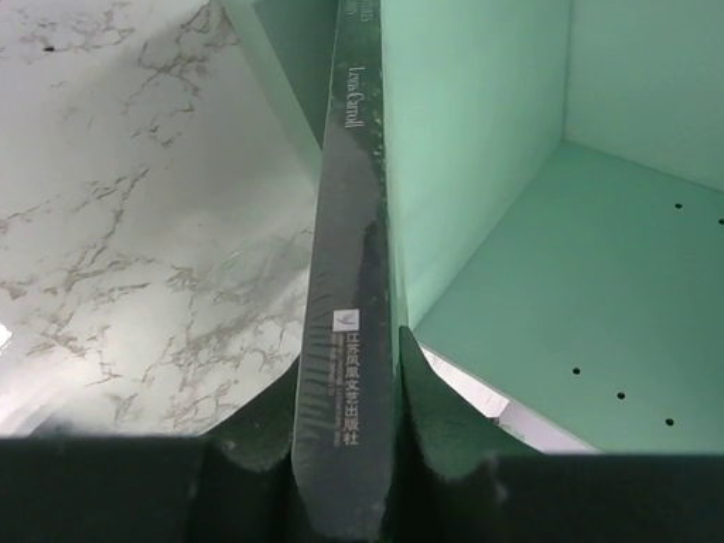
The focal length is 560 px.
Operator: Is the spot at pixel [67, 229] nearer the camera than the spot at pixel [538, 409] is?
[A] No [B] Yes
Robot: [B] Yes
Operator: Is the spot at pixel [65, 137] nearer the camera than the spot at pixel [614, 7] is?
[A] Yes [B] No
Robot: [A] Yes
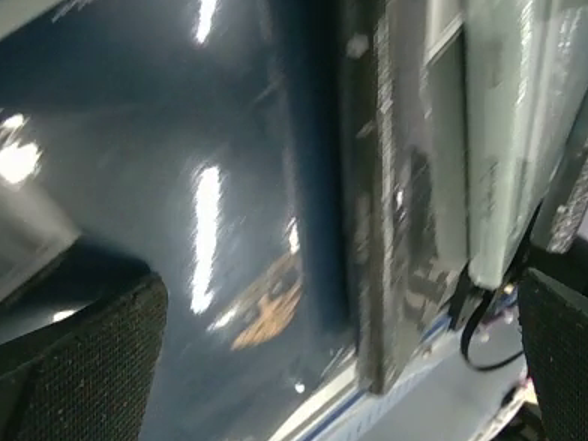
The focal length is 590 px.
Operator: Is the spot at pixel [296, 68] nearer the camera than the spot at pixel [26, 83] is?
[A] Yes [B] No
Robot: [B] No
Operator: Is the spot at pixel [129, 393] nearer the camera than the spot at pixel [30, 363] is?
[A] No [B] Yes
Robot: [A] No
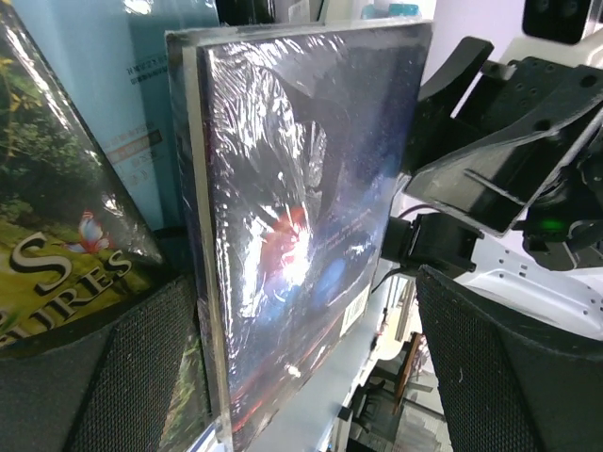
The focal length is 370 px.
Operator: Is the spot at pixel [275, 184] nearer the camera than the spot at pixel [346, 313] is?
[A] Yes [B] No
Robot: [A] Yes
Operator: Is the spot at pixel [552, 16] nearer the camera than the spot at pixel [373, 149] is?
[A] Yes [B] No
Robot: [B] No
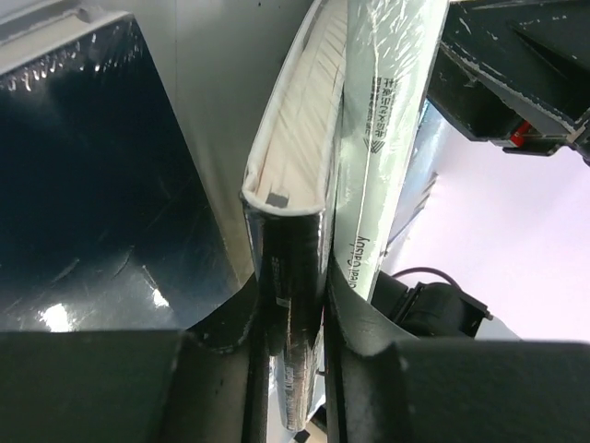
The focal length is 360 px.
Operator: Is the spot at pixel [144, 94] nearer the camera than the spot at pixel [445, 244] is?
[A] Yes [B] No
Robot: [A] Yes
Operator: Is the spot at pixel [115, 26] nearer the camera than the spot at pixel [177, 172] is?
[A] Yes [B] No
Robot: [A] Yes
